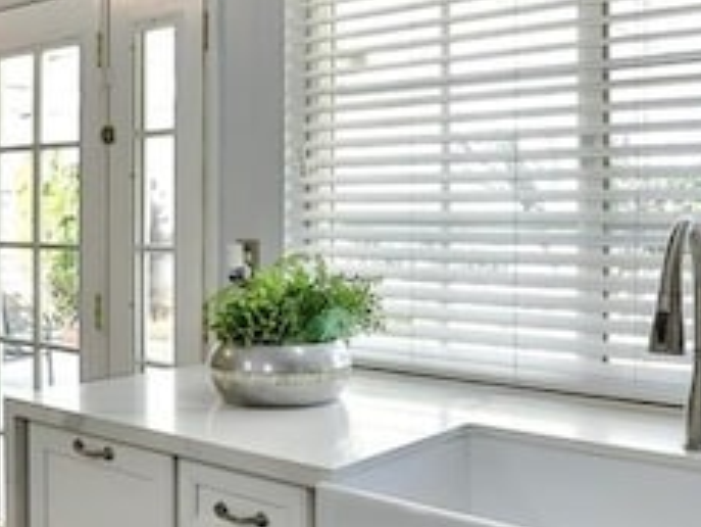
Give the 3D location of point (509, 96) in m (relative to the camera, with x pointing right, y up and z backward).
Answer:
(0.32, 0.34, -2.03)

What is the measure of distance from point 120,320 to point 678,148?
162cm

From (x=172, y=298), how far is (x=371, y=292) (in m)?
0.74

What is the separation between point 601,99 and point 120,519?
118 centimetres

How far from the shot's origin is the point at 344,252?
2312mm

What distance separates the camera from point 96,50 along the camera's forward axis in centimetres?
283

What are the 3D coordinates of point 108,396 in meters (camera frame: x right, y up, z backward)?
(-0.49, -0.27, -1.99)

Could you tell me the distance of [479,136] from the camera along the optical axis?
2.07 meters

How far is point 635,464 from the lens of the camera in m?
1.60

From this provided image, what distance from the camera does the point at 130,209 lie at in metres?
2.76

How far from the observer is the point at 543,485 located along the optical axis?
5.59ft

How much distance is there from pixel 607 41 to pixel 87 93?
5.24ft

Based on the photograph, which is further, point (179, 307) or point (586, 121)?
point (179, 307)

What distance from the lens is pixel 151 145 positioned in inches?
107

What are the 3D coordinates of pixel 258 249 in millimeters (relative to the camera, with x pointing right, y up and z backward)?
(-227, 36, -2414)

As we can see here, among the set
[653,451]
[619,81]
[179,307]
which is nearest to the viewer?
[653,451]

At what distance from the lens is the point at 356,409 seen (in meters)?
1.91

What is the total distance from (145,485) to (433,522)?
0.60 m

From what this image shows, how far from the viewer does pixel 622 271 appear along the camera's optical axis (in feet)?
6.21

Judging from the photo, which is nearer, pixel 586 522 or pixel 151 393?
pixel 586 522

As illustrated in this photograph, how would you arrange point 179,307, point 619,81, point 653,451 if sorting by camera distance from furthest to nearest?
point 179,307 → point 619,81 → point 653,451

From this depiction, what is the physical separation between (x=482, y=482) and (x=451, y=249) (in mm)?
550

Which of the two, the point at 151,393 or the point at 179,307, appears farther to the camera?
the point at 179,307
